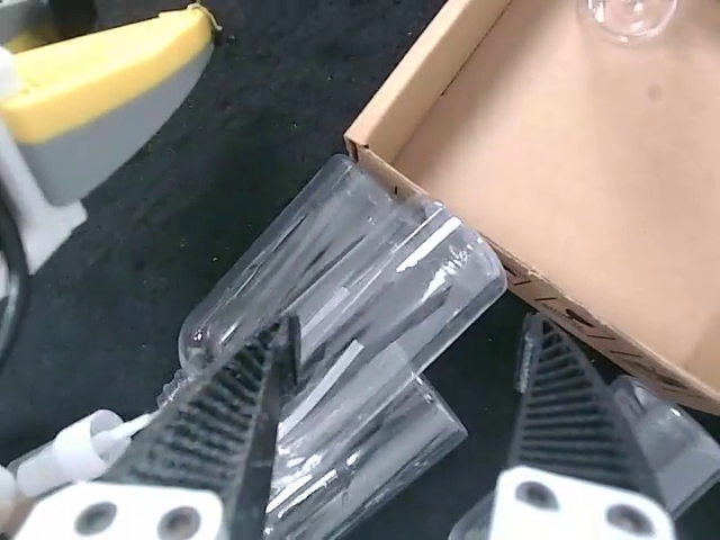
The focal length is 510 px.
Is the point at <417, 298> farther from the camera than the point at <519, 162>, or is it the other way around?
the point at <519, 162>

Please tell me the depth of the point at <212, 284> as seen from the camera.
roughly 21.9 centimeters

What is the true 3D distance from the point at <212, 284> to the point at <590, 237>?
roughly 15.9 centimeters

